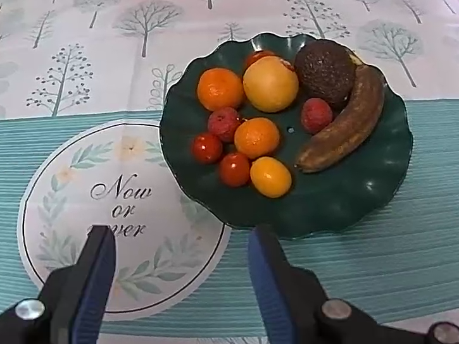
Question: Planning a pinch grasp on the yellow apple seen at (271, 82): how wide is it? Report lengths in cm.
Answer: Close to 5.2 centimeters.

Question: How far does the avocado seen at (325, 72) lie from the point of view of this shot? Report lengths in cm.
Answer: I'd say 34.4 centimeters.

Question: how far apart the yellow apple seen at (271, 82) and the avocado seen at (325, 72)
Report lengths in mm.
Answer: The distance is about 53 millimeters.

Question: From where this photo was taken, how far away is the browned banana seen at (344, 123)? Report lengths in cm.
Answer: It's about 32.5 centimeters away.

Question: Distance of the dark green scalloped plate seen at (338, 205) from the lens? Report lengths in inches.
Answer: 11.6 inches, roughly.

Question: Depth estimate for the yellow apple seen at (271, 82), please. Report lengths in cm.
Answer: 35.0 centimeters from the camera.

